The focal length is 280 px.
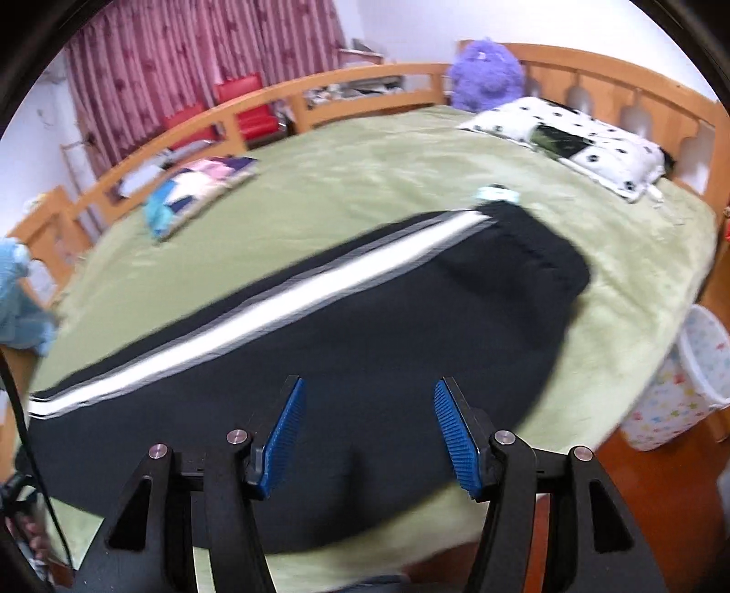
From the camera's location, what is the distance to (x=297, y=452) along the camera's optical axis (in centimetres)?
17.8

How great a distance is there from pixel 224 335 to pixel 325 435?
15.6 cm

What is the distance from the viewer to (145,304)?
0.38 meters

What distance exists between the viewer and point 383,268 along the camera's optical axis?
0.27m

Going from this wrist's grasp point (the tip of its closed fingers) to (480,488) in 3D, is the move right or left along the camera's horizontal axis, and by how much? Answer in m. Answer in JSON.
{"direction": "right", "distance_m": 0.028}

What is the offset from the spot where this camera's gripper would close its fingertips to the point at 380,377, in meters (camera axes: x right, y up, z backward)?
(0.007, -0.014, -0.082)

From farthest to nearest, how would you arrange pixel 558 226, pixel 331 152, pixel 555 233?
pixel 331 152 → pixel 558 226 → pixel 555 233

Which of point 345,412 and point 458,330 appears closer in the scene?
point 345,412

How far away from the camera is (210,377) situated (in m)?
0.24

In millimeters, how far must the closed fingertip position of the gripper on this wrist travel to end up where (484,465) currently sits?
71

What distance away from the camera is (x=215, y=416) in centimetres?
20.5

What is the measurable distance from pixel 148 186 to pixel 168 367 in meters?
1.02

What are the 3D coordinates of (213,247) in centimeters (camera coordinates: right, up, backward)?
(-28.3, 11.4, -44.6)

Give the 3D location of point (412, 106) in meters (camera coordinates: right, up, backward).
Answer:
(0.190, 0.916, -1.007)

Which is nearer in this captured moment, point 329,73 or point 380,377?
point 380,377

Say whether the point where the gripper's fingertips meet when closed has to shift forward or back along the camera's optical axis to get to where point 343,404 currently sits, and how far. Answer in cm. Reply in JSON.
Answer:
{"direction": "forward", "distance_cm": 7.2}

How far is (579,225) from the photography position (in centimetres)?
32.7

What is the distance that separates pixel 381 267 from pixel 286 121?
177.9 cm

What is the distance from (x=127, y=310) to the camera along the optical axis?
379 millimetres

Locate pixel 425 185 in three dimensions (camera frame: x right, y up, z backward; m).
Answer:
(0.099, 0.222, -0.460)

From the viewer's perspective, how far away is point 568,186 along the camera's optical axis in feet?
1.37

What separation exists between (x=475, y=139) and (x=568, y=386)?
2.449ft

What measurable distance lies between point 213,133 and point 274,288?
2078 mm

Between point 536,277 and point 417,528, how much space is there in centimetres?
21.6

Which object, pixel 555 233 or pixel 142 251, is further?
pixel 142 251

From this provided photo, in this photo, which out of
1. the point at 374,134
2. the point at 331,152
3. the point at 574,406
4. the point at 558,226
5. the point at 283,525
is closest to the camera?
the point at 283,525

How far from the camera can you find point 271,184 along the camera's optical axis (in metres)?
0.61
